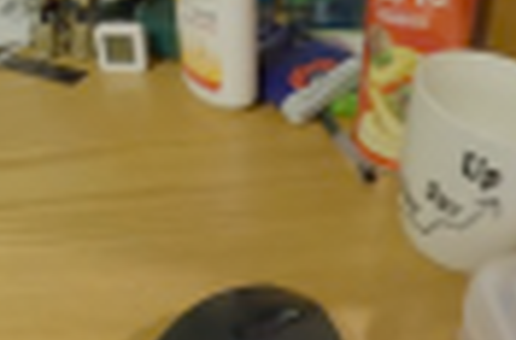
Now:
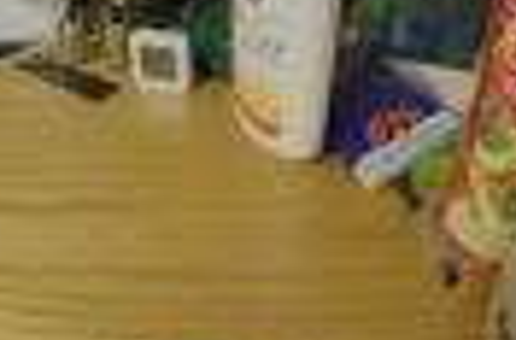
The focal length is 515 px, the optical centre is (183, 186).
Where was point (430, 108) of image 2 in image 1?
[341, 57]
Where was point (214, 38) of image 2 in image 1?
[163, 25]
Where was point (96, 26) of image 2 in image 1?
[63, 27]
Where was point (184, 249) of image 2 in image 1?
[150, 176]
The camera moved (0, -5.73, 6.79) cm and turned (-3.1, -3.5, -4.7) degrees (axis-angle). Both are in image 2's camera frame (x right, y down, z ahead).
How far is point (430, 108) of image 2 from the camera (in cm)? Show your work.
Match in image 1: (341, 57)
Lens distortion: too large to triangulate
Depth ≈ 28.8 cm
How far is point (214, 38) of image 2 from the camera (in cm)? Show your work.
Match in image 1: (163, 25)
Lens distortion: too large to triangulate
Depth ≈ 36.5 cm
